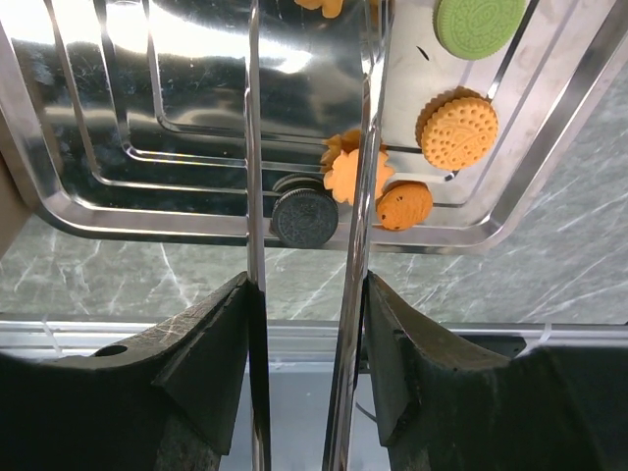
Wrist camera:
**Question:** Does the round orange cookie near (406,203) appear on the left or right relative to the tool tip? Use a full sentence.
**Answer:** To reach the round orange cookie near (406,203), the hand has to go right.

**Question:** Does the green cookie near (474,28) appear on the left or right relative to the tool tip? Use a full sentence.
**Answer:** To reach the green cookie near (474,28), the hand has to go right.

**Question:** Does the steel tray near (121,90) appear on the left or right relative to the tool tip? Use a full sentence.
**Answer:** To reach the steel tray near (121,90), the hand has to go left.

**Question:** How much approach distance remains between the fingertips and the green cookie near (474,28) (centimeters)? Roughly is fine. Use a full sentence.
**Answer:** The gripper's remaining advance to be level with the green cookie near (474,28) is 13 centimeters.

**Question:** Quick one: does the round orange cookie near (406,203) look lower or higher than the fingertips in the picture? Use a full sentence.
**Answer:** The round orange cookie near (406,203) is higher in the picture.

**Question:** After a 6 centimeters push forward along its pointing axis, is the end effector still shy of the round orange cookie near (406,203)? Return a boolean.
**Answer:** True

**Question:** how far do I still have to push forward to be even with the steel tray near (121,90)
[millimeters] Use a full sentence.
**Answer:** Only counting the approach direction, the steel tray near (121,90) is forward of the fingertip plane by 114 millimeters.

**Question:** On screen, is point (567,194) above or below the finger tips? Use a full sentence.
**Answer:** In the picture, point (567,194) is above the finger tips.

